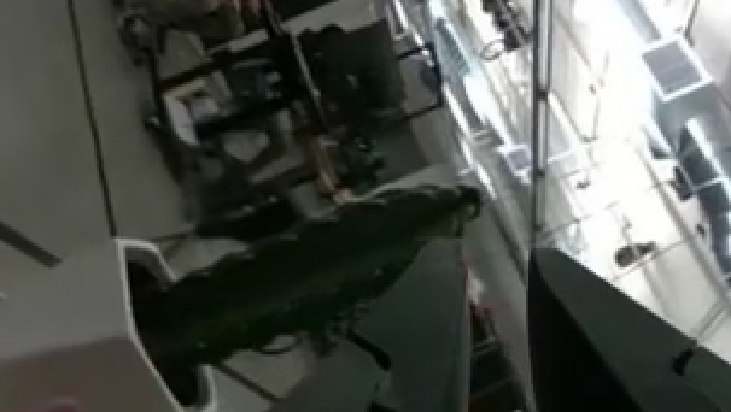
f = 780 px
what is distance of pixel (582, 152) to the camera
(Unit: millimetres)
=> roughly 5234 millimetres
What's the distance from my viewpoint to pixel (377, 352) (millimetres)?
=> roughly 74 millimetres
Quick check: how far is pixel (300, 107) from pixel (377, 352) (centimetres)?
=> roughly 473.5 centimetres
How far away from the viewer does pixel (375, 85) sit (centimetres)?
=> roughly 481.7 centimetres
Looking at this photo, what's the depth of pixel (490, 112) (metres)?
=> roughly 5.365 metres
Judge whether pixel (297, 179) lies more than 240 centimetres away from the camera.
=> yes
